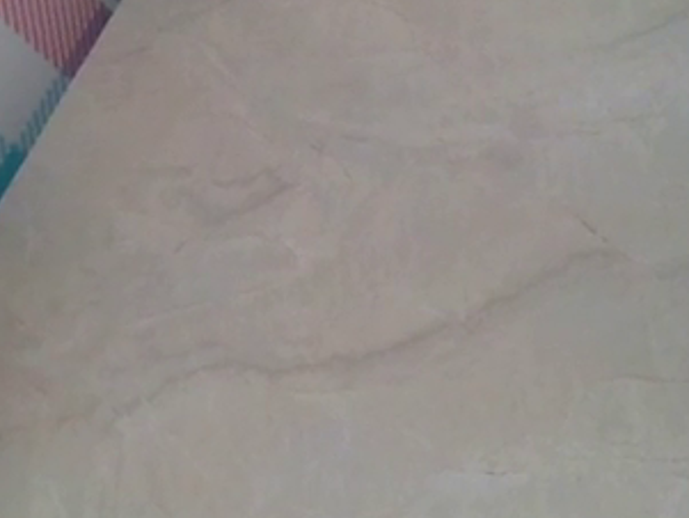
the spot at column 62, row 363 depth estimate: 55.9 cm
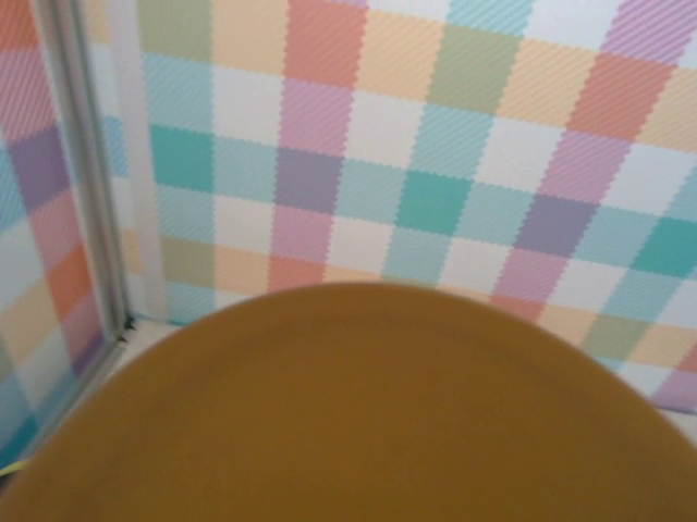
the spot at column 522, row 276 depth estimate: 64.4 cm
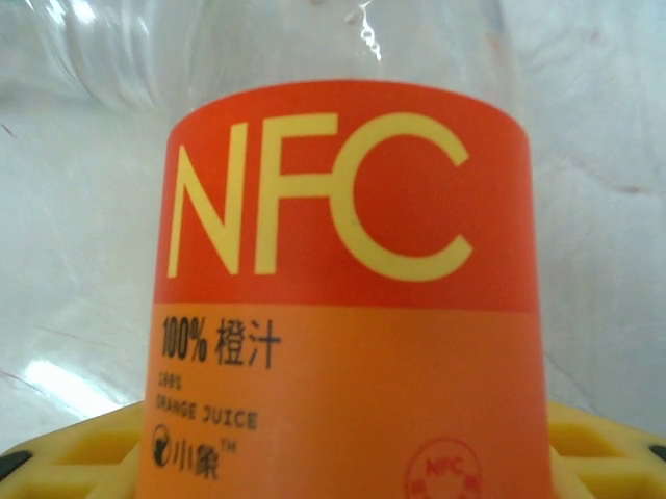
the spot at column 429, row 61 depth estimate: 13.4 cm
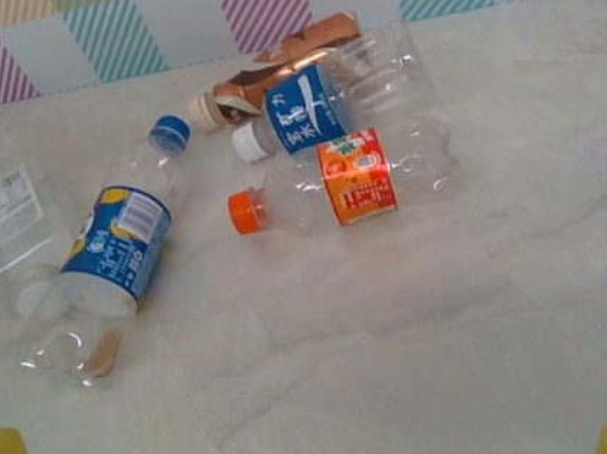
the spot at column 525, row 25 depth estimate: 49.9 cm
